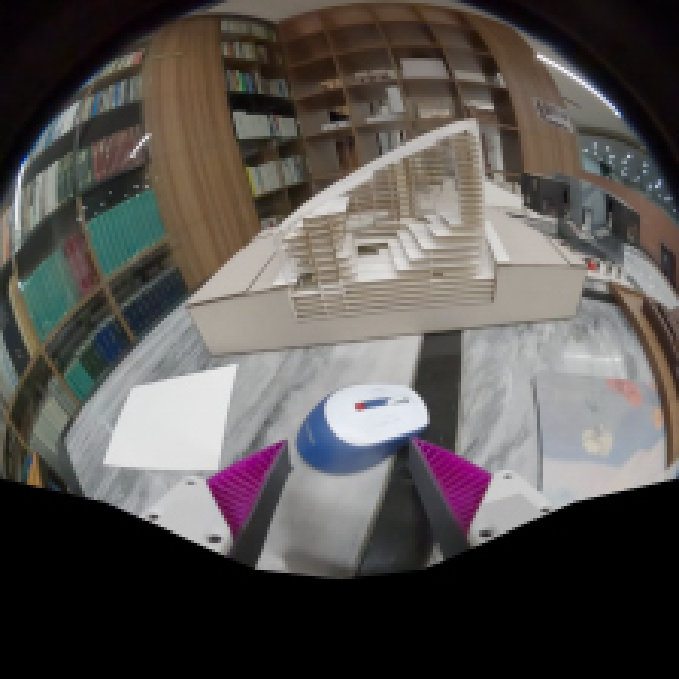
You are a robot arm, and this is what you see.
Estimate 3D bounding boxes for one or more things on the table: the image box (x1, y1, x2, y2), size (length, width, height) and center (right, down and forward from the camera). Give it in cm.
1. blue and white mouse: [297, 385, 430, 473]; [10.1, 5.9, 3.6]; [1.7, 7.2, 20.2] cm

